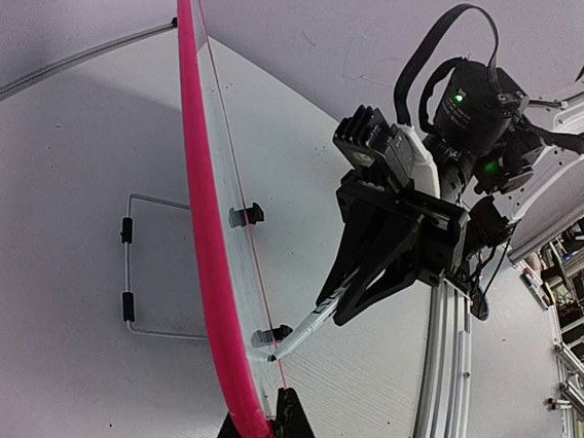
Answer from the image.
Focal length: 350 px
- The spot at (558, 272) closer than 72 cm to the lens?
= no
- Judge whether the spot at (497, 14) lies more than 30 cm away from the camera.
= yes
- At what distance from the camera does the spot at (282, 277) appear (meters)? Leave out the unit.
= 0.421
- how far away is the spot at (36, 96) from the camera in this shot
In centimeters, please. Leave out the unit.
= 37.6
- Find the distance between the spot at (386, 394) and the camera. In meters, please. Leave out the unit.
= 0.394
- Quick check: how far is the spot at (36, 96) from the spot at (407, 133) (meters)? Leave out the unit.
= 0.475
